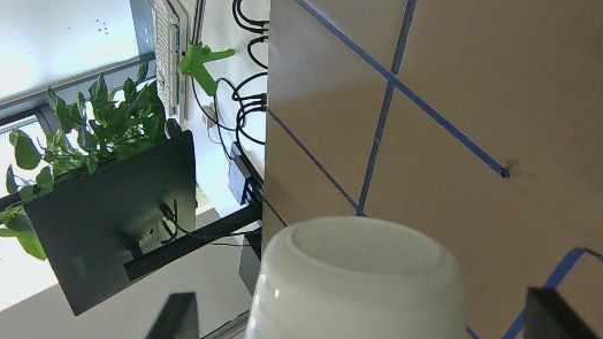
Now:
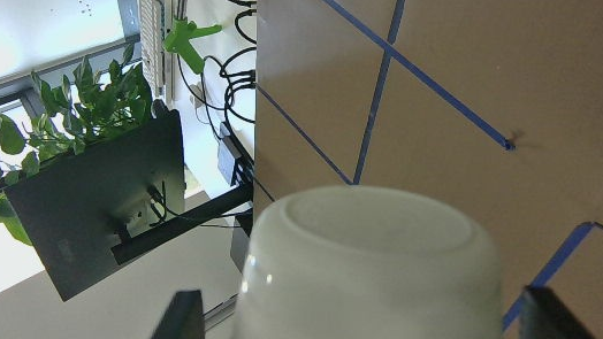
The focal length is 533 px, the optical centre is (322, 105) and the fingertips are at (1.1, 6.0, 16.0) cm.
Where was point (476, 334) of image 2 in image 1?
out of view
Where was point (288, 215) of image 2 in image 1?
[293, 241]
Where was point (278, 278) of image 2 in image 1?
[284, 292]
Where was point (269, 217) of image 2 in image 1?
[278, 242]
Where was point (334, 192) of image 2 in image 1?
[332, 222]
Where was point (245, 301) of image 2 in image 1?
[257, 311]
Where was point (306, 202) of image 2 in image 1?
[308, 230]
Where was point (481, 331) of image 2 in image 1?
[449, 338]
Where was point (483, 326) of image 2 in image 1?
[451, 334]
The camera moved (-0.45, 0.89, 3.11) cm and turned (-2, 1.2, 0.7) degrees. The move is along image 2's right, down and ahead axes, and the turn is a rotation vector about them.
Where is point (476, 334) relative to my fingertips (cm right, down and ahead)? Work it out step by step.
In image 1: out of view, so can't triangulate
Depth: about 14.7 cm
Right of the camera = (x - centre x) * depth / focal length = (476 - 322) * 14.7 / 533 = 4.2 cm
Down from the camera = (y - centre y) * depth / focal length = (334 - 105) * 14.7 / 533 = 6.3 cm
From the fingertips = (right, down, depth) - fingertips = (4.2, 6.3, 14.7) - (1.1, 6.0, 16.0) = (3.1, 0.3, -1.3) cm
Between the fingers? maybe
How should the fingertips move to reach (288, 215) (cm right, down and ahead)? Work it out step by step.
In image 1: (293, 241)
Lens distortion: small
Without the rotation = (293, 241) rotated by (2, -1.2, -0.7) degrees = (284, 222)
Parallax in y = 222 - 215 = 7 px, too small to triangulate
Depth: about 14.0 cm
Right of the camera = (x - centre x) * depth / focal length = (288 - 322) * 14.0 / 533 = -0.9 cm
Down from the camera = (y - centre y) * depth / focal length = (215 - 105) * 14.0 / 533 = 2.9 cm
From the fingertips = (right, down, depth) - fingertips = (-0.9, 2.9, 14.0) - (1.1, 6.0, 16.0) = (-2.0, -3.1, -2.0) cm
Between the fingers? no
